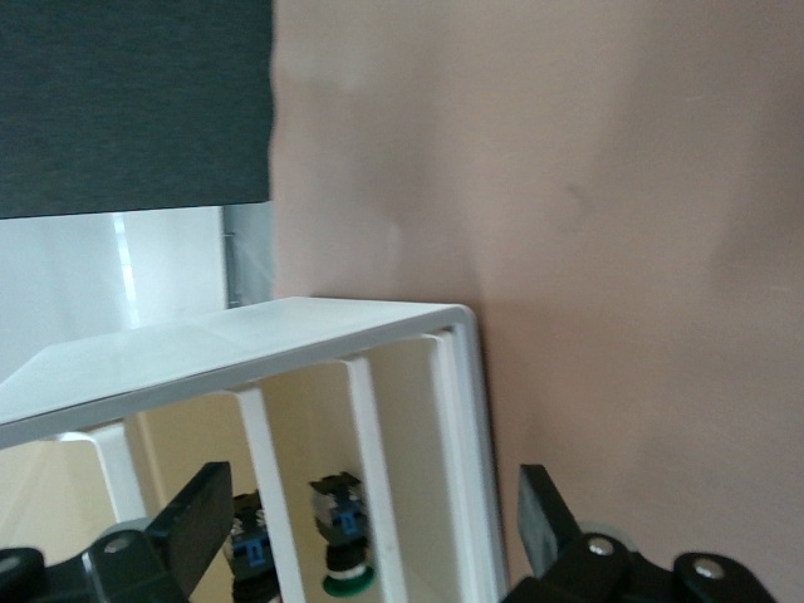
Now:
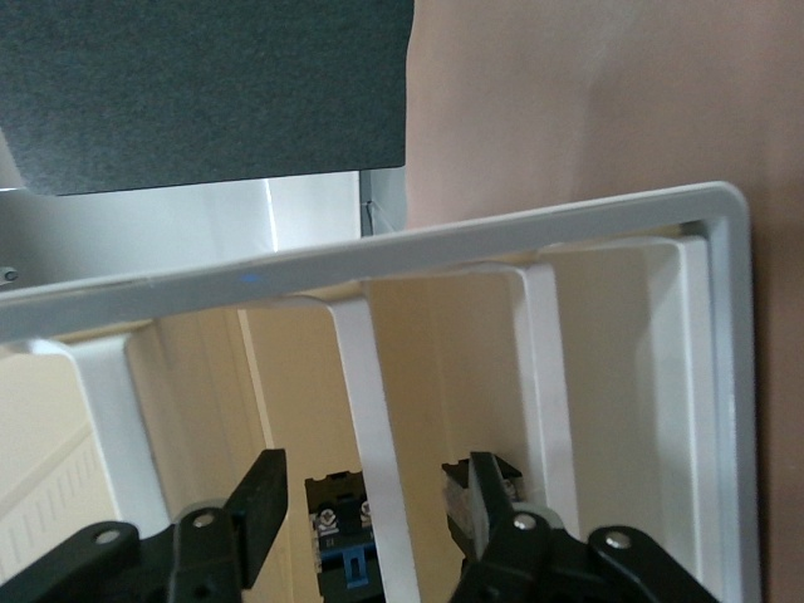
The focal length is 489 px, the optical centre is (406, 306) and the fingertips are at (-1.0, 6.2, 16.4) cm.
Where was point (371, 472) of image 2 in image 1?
[264, 490]
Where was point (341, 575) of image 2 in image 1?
[245, 559]
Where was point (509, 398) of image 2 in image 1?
[349, 436]
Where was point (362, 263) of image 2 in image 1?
[255, 371]
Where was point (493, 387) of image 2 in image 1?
[340, 428]
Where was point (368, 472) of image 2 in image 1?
[262, 491]
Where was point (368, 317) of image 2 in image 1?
[261, 398]
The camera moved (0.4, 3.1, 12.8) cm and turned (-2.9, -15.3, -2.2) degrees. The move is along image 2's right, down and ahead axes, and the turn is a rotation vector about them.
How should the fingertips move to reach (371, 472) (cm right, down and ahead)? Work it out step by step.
Same point in image 1: (264, 490)
Lens distortion: small, but the parallax is too slight for a reliable depth
Estimated depth ≈ 16.0 cm
Right of the camera = (x − centre x) × depth ÷ focal length = (371 − 406) × 16.0 ÷ 489 = -1.1 cm
Down from the camera = (y − centre y) × depth ÷ focal length = (472 − 306) × 16.0 ÷ 489 = 5.4 cm
From the fingertips = (right, down, depth) − fingertips = (-1.1, 5.4, 16.0) − (-1.0, 6.2, 16.4) = (-0.1, -0.8, -0.4) cm
Between the fingers? yes
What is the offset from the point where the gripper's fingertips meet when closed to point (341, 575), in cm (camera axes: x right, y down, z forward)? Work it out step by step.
Same point in image 1: (245, 559)
Lens distortion: small
Without the rotation = (245, 559) rotated by (2.9, 15.3, 2.2) degrees = (375, 513)
Parallax in y = 513 − 575 = -62 px
Pixels from centre = 513 − 306 = 207 px
Depth = (focal length × move down − pixels from centre × move ahead) ÷ parallax = (489 × 3.1 − 207 × 12.8) ÷ (-62) = (1515.9 − 2649.6) ÷ (-62) = -1133.7 ÷ (-62) = 18.3 cm
Right of the camera = (x − centre x) × depth ÷ focal length = (341 − 406) × 18.3 ÷ 489 = -2.4 cm
Down from the camera = (y − centre y) × depth ÷ focal length = (575 − 306) × 18.3 ÷ 489 = 10.1 cm
From the fingertips = (right, down, depth) − fingertips = (-2.4, 10.1, 18.3) − (-1.0, 6.2, 16.4) = (-1.4, 3.9, 1.9) cm
Between the fingers? no
